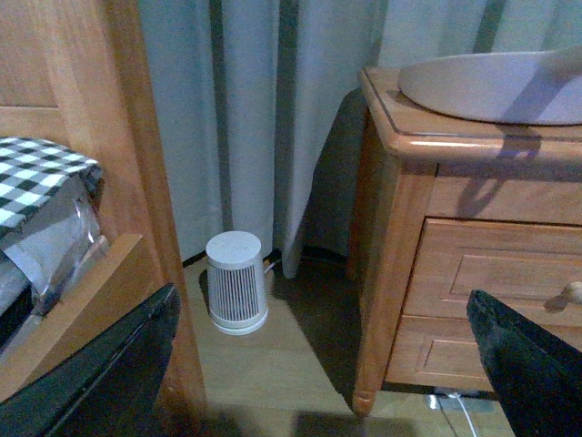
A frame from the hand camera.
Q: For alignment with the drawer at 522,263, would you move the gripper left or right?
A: right
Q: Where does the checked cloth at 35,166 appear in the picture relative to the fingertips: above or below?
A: above
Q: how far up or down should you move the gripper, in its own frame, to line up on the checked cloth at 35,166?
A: 1.4 inches down
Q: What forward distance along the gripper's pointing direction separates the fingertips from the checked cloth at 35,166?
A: 7.9 inches
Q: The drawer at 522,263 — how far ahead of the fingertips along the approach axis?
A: 9.9 inches
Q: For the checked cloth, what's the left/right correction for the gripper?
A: 8.5 inches to the left
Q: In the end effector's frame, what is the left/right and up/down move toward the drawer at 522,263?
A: 10.0 inches to the right and 6.8 inches down
